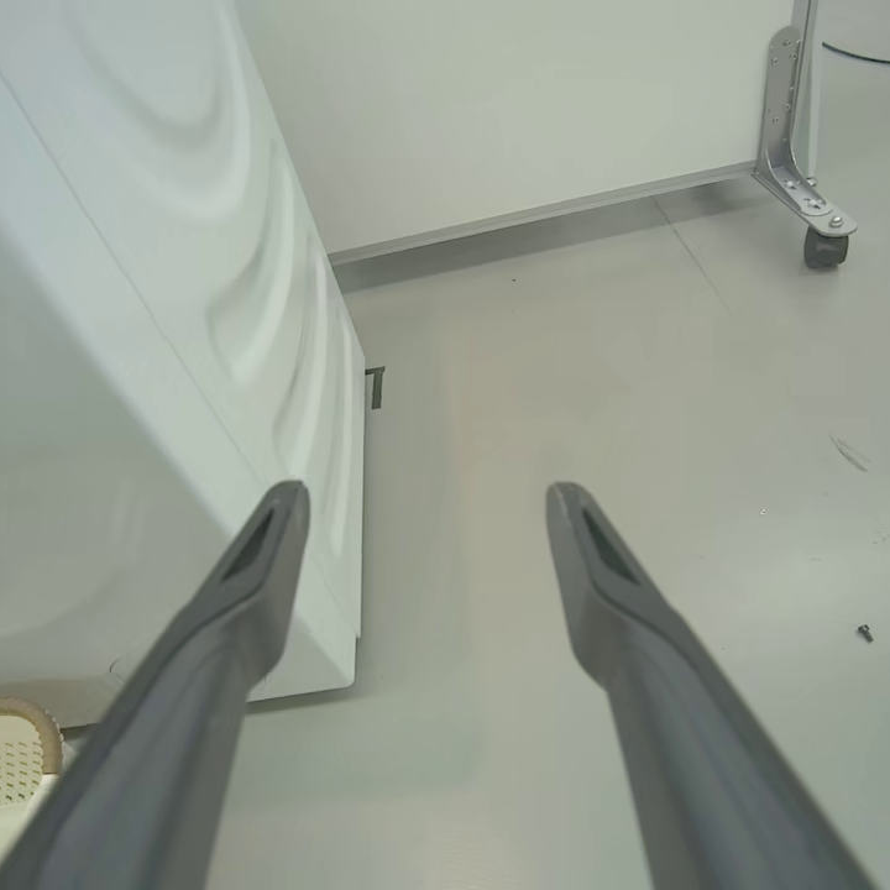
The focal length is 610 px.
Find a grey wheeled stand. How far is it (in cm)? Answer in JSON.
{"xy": [779, 174], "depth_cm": 75.2}
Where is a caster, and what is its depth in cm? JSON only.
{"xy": [823, 249], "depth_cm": 68.1}
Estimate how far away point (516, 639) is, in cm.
47.9
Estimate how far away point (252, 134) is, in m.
0.461
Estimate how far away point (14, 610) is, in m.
0.350
